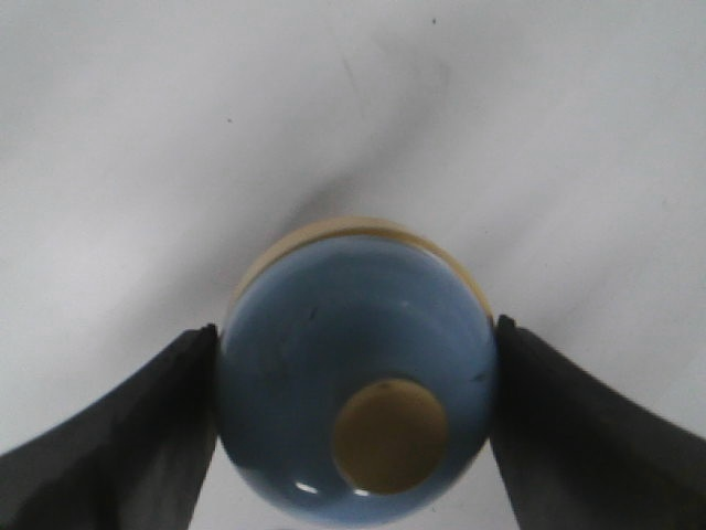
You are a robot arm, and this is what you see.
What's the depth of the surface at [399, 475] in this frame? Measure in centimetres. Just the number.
8.7
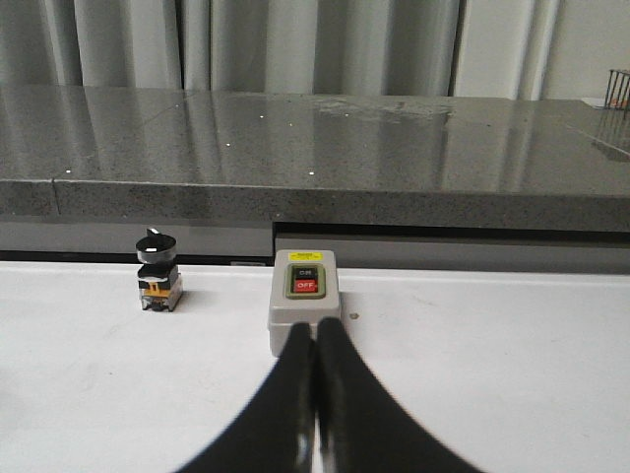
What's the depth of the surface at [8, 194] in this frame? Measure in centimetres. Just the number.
50.0
